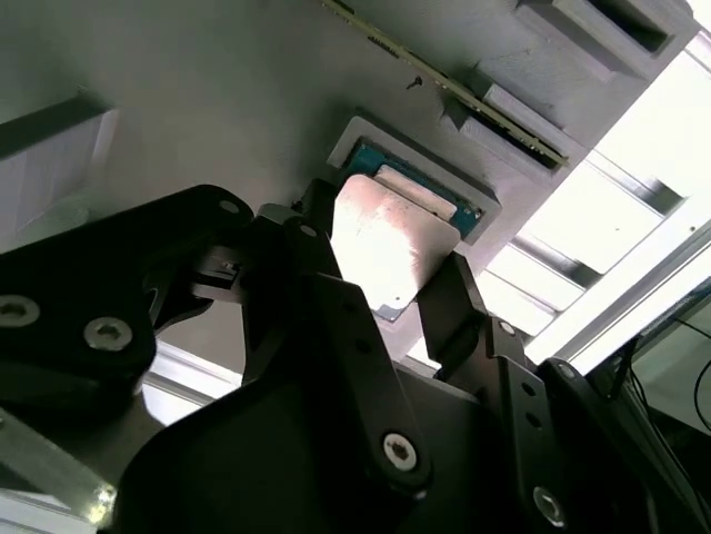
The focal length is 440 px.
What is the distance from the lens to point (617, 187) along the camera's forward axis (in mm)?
159

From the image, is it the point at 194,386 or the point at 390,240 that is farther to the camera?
the point at 194,386

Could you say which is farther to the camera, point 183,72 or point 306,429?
point 183,72

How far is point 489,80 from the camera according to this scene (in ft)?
0.440

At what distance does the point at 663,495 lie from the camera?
8.2 centimetres

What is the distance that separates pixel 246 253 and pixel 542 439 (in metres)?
0.073

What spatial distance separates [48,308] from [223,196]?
53 mm

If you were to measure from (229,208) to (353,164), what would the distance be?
0.149 feet

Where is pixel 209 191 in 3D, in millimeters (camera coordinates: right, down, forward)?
(-36, -18, 109)

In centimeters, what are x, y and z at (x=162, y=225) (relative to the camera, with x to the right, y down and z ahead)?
(-4.0, -0.8, 9.1)

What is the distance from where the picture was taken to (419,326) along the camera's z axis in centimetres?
18.9

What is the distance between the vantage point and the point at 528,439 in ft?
0.255

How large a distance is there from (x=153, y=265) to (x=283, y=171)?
0.081 m

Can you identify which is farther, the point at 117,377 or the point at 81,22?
the point at 81,22

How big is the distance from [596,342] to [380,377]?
16.2cm

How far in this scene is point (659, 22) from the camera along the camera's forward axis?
0.347 ft

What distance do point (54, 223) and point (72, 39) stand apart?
0.070 metres

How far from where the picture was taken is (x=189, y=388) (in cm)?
22.7

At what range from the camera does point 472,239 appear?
15.1 cm

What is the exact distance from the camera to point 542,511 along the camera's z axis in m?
0.064

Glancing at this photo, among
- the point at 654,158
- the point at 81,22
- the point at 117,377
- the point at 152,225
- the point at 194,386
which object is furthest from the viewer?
the point at 194,386

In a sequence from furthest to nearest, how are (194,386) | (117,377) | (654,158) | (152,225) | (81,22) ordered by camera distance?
(194,386) → (654,158) → (81,22) → (152,225) → (117,377)

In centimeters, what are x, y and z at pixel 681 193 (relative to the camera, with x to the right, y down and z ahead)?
(12.0, -2.6, 15.9)
